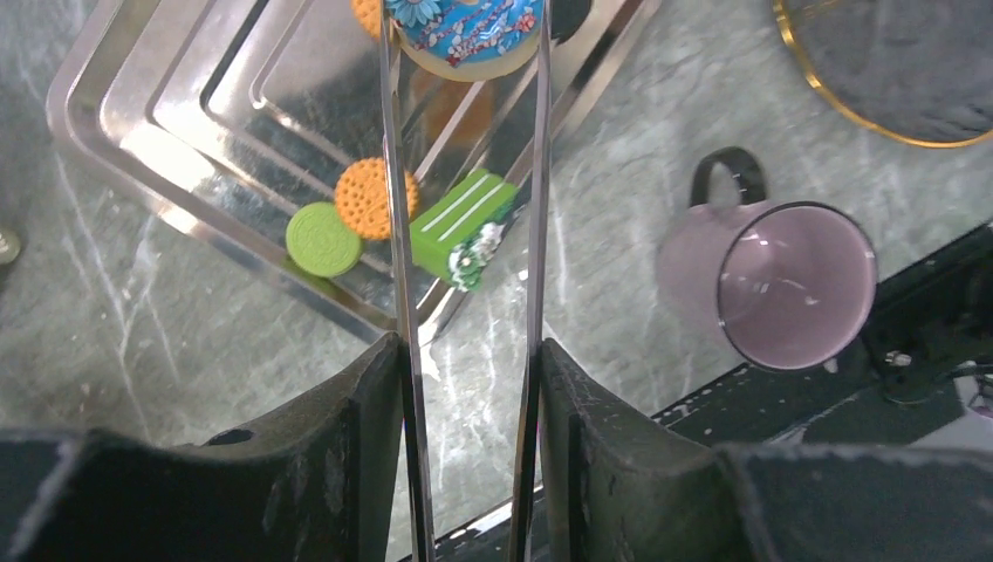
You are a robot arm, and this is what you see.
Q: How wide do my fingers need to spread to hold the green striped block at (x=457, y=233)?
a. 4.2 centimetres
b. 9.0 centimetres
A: a.
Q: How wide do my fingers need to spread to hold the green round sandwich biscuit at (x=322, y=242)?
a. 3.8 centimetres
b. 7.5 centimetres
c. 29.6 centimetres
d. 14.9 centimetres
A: a.
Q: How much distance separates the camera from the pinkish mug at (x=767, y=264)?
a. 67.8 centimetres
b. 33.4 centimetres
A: b.
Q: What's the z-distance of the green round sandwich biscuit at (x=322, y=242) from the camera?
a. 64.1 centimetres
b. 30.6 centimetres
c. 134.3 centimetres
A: b.
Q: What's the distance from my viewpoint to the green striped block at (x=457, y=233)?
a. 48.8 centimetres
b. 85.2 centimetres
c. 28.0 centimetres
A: c.
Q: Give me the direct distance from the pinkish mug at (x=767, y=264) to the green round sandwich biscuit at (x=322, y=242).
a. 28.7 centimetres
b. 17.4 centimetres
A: a.
